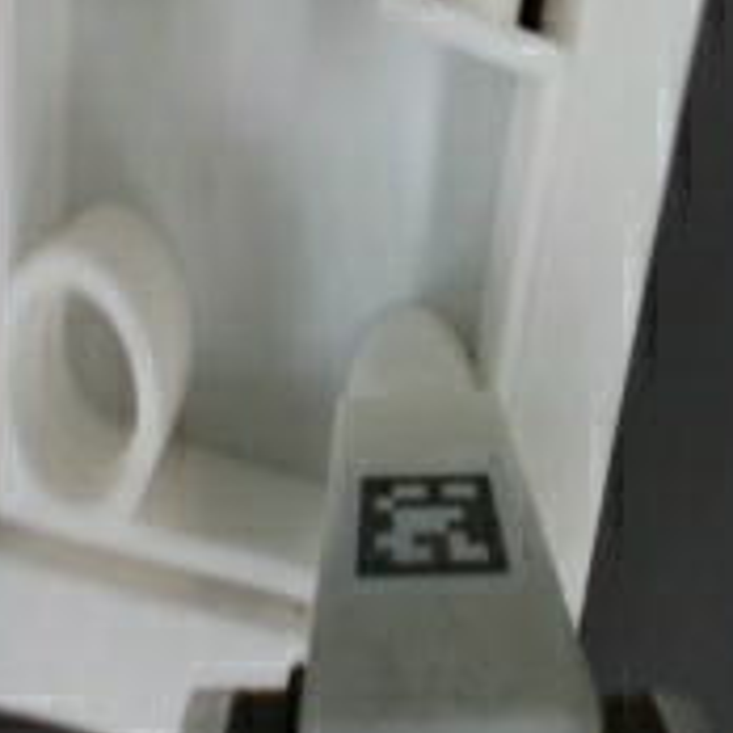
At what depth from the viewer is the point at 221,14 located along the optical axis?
14.4 cm

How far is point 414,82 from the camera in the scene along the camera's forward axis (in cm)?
14.6

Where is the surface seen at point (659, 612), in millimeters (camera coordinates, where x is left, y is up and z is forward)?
(-77, -36, 171)

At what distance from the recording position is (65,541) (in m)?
0.141

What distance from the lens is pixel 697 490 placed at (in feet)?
0.542

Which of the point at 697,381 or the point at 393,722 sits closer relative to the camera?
the point at 393,722

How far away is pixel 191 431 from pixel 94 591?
31mm

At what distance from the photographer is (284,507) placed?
0.154 metres

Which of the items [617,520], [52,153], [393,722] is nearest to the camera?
[393,722]

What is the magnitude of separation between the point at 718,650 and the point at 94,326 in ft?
0.538

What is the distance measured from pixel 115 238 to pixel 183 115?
0.069 feet

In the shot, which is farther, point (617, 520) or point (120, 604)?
point (617, 520)

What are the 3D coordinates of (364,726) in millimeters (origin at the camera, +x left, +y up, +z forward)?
(0, -20, 65)

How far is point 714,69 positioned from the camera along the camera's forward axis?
14.7 centimetres

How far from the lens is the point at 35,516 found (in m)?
0.137

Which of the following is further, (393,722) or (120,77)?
(120,77)

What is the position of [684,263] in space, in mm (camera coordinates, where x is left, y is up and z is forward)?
(-75, 14, 155)

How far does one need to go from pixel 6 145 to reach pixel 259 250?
0.165ft

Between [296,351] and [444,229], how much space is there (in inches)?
1.50

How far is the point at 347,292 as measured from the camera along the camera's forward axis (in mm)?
155

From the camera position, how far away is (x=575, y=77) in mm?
120

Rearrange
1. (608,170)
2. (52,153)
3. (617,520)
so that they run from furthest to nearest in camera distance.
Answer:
(617,520), (52,153), (608,170)

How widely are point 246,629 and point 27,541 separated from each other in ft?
0.151
